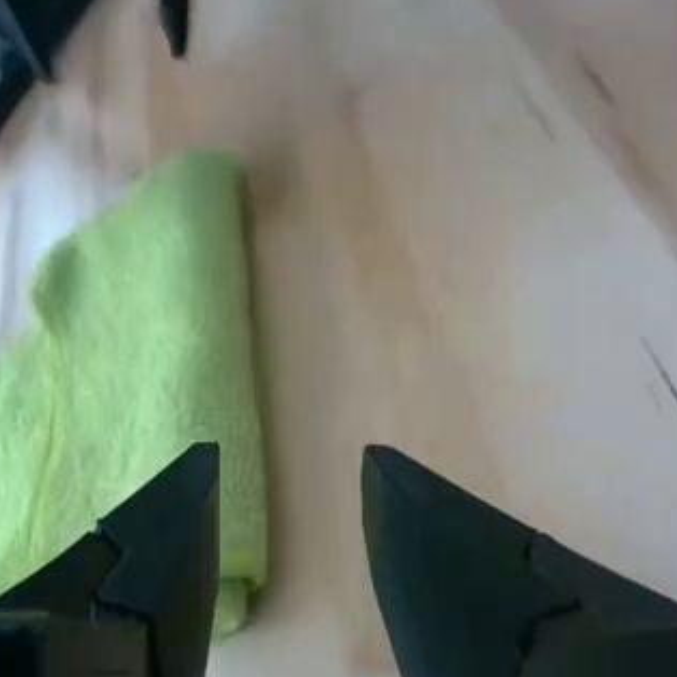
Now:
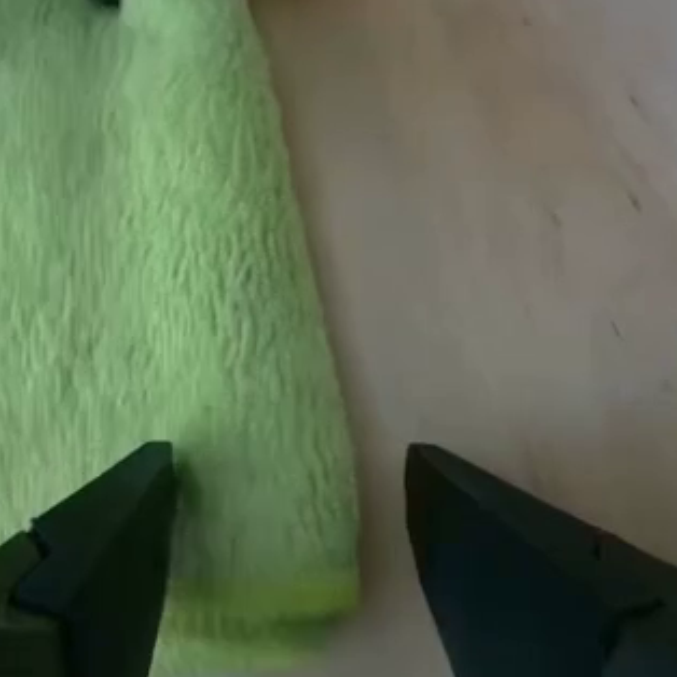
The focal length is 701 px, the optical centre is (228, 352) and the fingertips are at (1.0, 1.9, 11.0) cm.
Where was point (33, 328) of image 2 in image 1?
[116, 437]
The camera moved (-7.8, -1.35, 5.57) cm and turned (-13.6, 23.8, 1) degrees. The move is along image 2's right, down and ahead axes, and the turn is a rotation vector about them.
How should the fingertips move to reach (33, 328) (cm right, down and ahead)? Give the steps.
Same point in image 1: (116, 437)
Lens distortion: small
Corrected for the turn = (116, 437) rotated by (13.6, -23.8, -1) degrees = (-226, 273)
Disparity in x = -226 - 33 = -259 px
Pixels from centre = -226 - 228 = -454 px
Depth = (focal length × move right - pixels from centre × move ahead) / disparity = (701 × (-7.8) - (-454) × 5.57) / (-259) = (-5467.8 - (-2528.78)) / (-259) = -2939.02 / (-259) = 11.3 cm
Right of the camera = (x - centre x) × depth / focal length = (33 - 228) × 11.3 / 701 = -3.1 cm
Down from the camera = (y - centre y) × depth / focal length = (328 - 352) × 11.3 / 701 = -0.4 cm
Offset = (right, down, depth) - fingertips = (-3.1, -0.4, 11.3) - (1.0, 1.9, 11.0) = (-4.1, -2.3, 0.3) cm
Between the fingers? no
